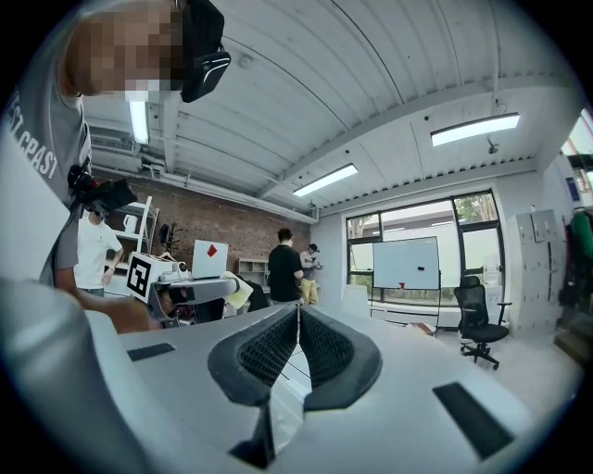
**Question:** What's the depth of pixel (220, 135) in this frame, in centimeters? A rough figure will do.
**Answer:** 155 centimeters

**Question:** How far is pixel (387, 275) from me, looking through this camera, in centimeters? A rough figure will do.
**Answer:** 230 centimeters

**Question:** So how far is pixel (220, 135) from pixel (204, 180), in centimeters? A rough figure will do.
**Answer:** 142 centimeters

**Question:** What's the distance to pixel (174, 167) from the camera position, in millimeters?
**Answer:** 2049 millimeters

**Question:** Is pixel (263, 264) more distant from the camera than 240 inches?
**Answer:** no

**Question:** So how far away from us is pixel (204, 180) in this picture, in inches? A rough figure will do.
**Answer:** 102 inches

